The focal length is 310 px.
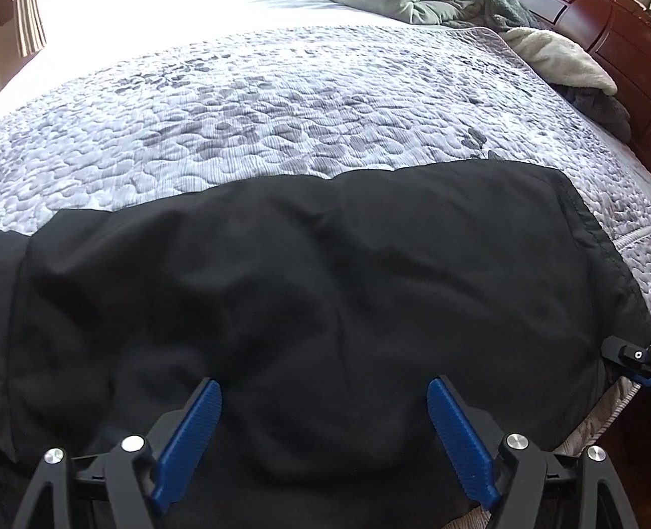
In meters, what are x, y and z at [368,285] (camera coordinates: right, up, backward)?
(0.020, -0.009, -0.142)

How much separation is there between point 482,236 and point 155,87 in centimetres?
37.2

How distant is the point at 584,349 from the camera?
134 mm

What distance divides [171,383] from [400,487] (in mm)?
106

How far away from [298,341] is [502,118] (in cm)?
36.5

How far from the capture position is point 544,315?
0.141 m

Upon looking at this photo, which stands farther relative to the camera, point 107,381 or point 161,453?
point 107,381

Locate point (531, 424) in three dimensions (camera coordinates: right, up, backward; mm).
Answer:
(105, -77, -114)

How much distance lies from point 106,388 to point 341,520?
0.119m

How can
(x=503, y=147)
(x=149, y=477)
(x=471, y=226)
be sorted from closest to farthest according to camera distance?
(x=149, y=477) → (x=471, y=226) → (x=503, y=147)

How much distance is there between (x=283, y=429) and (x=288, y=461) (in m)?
0.013

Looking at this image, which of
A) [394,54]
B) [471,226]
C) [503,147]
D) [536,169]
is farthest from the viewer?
[394,54]

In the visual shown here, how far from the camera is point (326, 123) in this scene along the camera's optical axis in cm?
24.1

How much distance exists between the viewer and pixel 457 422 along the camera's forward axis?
8.4 centimetres

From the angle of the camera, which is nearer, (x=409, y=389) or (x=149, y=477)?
(x=149, y=477)

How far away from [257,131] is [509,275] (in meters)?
0.205

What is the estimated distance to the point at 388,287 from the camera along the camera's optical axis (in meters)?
0.141

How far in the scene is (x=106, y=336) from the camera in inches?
4.72

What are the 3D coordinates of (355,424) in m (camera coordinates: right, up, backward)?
(0.012, -0.061, -0.108)

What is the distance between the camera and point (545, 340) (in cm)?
13.2

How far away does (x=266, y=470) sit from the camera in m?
0.099

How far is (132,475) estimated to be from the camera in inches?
1.94

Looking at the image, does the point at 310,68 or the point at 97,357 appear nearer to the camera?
the point at 97,357
